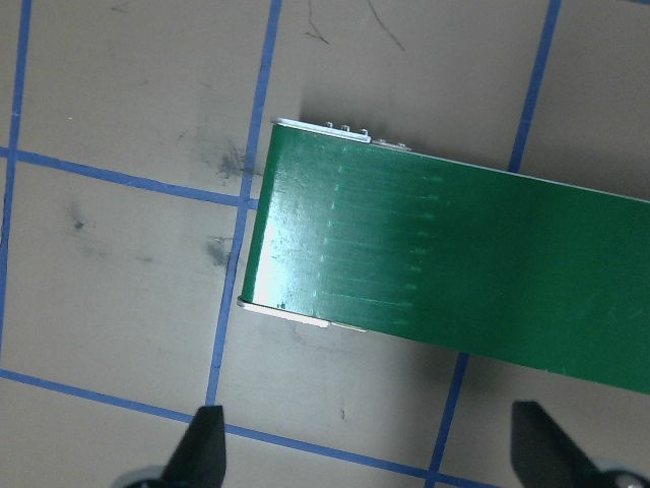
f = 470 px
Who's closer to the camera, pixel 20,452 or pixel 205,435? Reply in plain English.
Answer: Pixel 205,435 is the nearer one.
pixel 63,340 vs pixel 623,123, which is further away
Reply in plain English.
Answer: Pixel 63,340, by depth.
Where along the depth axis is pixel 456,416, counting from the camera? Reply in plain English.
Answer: Around 47 centimeters.
